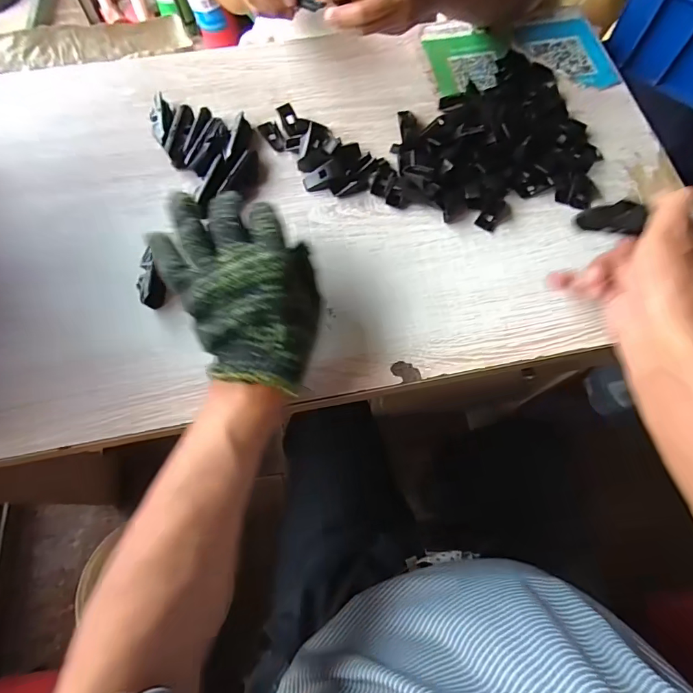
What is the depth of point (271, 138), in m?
0.477
